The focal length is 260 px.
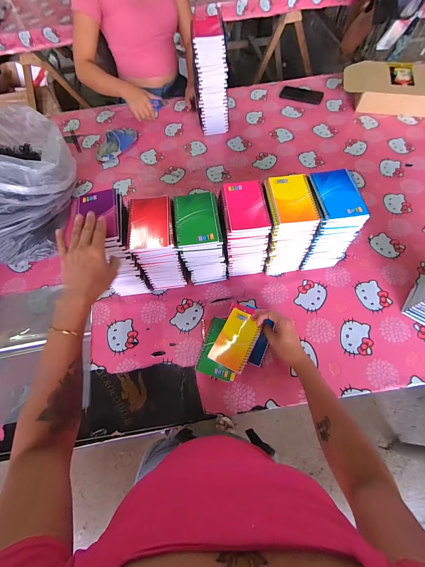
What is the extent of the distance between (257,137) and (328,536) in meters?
1.078

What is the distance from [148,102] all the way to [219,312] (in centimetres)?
86.7

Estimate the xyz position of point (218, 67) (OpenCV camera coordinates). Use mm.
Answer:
(18, -677, 805)

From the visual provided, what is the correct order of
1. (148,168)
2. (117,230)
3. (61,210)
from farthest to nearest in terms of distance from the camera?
(148,168) > (61,210) > (117,230)

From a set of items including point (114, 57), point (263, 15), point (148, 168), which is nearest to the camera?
point (148, 168)

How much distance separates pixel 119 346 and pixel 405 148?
115.1cm

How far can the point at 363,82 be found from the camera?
953 millimetres

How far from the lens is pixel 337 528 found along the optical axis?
0.234 m

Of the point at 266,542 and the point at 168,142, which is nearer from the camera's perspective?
the point at 266,542

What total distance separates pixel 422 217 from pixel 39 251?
115.4 centimetres

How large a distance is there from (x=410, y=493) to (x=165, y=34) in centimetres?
239.4

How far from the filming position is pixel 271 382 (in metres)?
0.589

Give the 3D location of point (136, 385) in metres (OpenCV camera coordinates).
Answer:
(-0.177, 0.237, 0.599)

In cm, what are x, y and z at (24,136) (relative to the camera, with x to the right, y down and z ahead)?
(-59.3, -46.5, 81.1)

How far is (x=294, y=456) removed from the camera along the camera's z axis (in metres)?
1.306

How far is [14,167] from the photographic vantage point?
615mm

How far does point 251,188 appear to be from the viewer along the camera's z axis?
0.570 m

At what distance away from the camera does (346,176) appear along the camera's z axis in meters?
0.570

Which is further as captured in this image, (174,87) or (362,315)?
(174,87)

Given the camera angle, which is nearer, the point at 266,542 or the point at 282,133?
the point at 266,542

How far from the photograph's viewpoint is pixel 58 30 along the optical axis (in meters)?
1.643

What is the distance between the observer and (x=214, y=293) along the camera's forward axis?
68.8 cm

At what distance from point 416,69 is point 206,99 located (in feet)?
2.744
